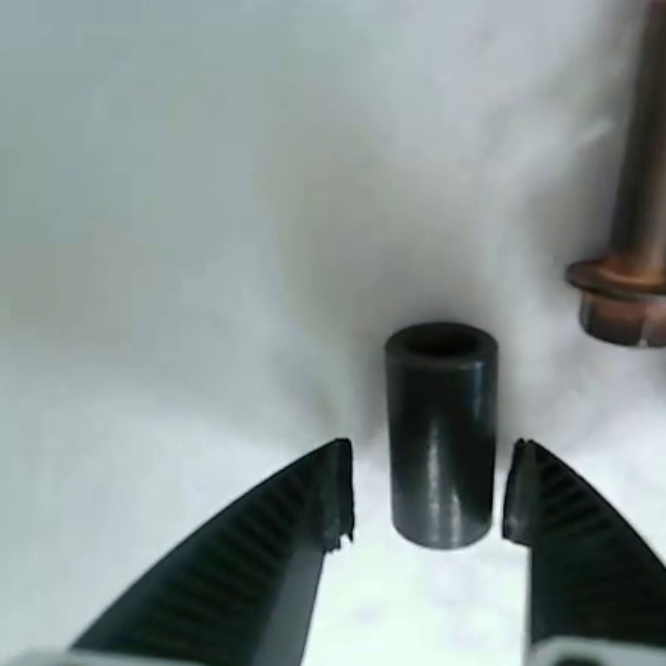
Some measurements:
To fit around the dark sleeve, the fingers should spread 1.9 centimeters.
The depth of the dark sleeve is 11.9 centimeters.
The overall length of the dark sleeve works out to 4.2 centimeters.
